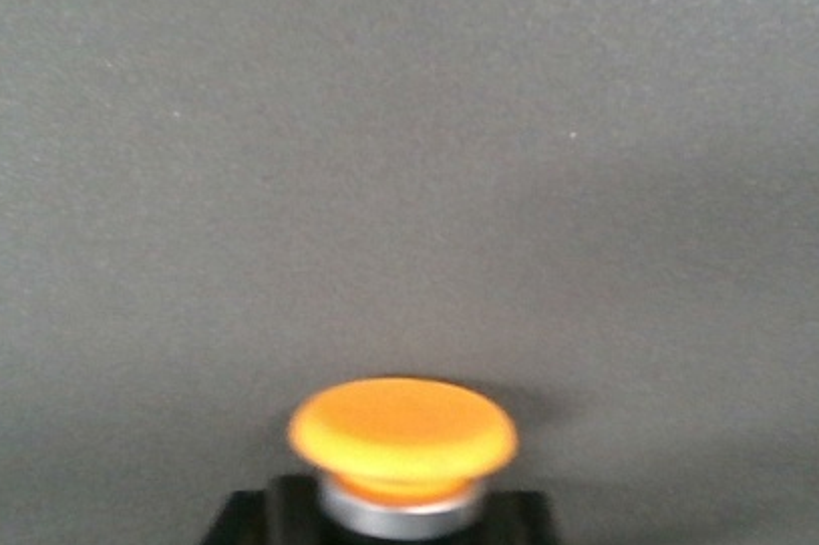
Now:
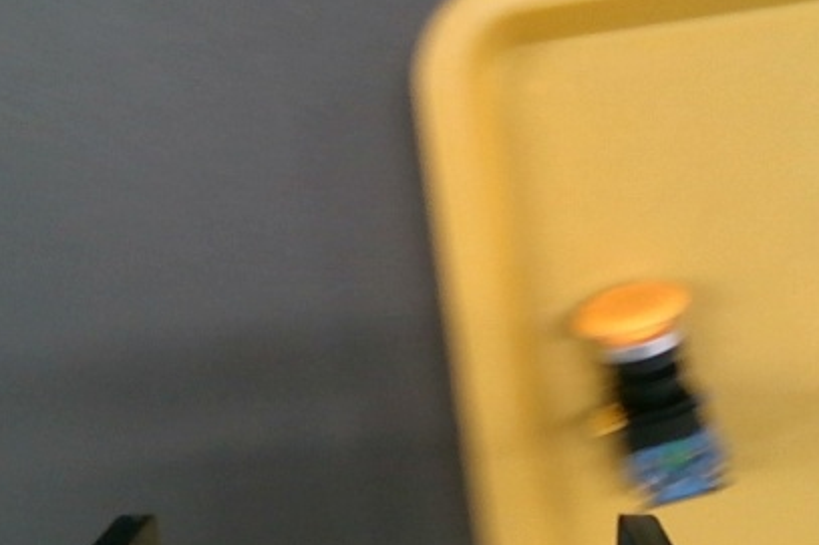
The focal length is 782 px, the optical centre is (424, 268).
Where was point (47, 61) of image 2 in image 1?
out of view
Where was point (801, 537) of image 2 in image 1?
out of view
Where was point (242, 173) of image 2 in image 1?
[770, 168]
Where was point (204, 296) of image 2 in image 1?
[692, 427]
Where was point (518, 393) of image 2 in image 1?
out of view
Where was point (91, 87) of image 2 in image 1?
[447, 25]
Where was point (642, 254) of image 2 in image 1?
out of view
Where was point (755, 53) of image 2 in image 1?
out of view
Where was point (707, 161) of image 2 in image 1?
out of view
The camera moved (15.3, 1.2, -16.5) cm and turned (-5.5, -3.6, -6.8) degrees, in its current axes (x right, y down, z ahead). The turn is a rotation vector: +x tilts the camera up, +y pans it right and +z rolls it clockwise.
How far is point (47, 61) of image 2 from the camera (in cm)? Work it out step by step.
Match in image 1: out of view, so can't triangulate
Depth ≈ 30.9 cm
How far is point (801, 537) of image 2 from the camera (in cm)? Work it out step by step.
Match in image 1: out of view, so can't triangulate
Depth ≈ 32.1 cm
